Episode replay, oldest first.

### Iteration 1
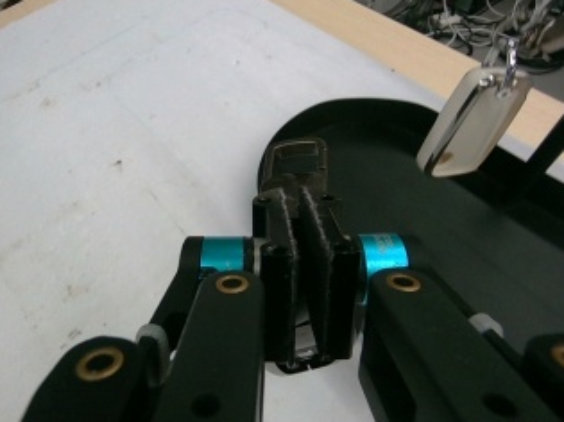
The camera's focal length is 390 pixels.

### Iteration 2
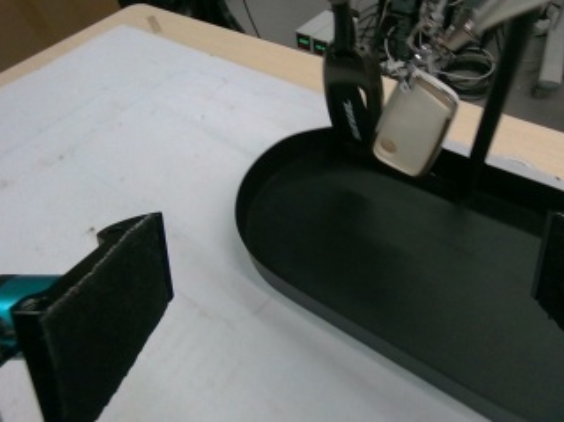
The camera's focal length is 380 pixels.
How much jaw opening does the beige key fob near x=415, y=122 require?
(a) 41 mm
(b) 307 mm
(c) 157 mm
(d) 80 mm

a

